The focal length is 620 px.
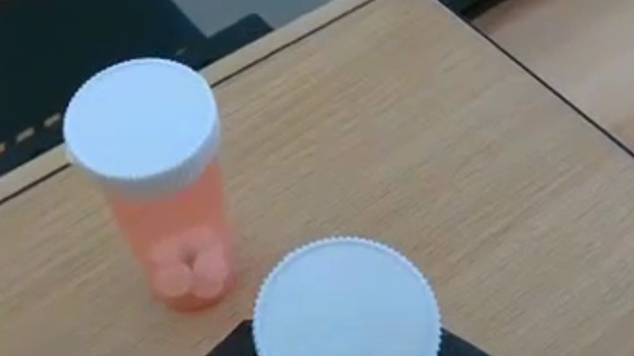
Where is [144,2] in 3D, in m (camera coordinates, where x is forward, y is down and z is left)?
(1.519, -0.420, 0.418)

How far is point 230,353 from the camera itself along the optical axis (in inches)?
3.42

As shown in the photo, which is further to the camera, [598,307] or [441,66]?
[441,66]

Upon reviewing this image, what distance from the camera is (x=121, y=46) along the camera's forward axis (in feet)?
4.708

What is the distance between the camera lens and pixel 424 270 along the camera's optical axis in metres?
0.158

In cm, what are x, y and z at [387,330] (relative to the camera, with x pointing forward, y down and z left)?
(8.2, 2.0, -0.9)

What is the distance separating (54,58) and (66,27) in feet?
0.325

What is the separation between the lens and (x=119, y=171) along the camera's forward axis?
100 millimetres

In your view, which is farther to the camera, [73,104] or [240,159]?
[240,159]

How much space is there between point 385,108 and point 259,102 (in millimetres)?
37

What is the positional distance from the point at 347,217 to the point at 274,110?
0.137ft

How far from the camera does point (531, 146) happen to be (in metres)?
0.181

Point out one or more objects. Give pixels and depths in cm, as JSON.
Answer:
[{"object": "pink bottle", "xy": [339, 351], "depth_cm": 8.0}]

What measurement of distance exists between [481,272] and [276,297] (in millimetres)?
88

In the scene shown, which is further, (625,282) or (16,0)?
(16,0)

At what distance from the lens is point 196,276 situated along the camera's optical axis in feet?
0.456

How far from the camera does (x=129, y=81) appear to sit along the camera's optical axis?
0.109 m

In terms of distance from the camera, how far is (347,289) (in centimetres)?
8.5
